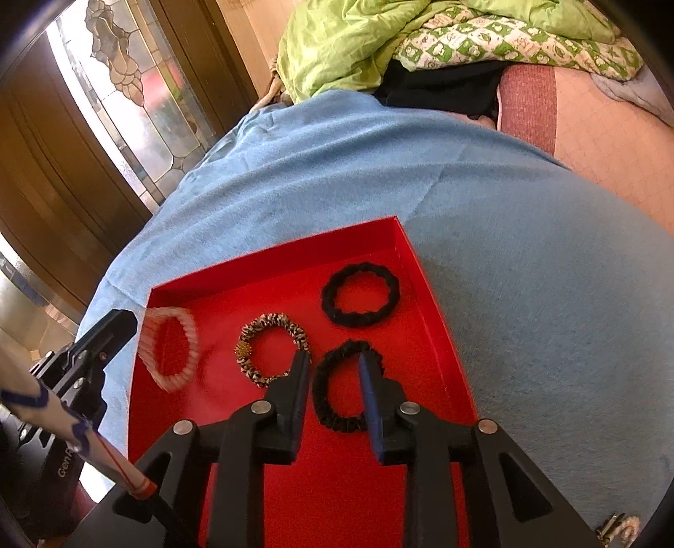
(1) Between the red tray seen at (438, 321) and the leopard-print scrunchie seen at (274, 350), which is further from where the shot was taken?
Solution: The leopard-print scrunchie
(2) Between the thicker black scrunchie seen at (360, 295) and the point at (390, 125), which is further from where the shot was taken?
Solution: The point at (390, 125)
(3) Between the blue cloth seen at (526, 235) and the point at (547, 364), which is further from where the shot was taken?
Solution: The blue cloth seen at (526, 235)
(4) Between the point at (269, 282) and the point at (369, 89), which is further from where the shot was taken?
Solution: The point at (369, 89)
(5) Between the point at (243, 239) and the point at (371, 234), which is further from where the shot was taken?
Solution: The point at (243, 239)
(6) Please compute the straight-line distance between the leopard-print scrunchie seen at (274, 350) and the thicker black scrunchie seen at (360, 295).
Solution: Approx. 8 cm
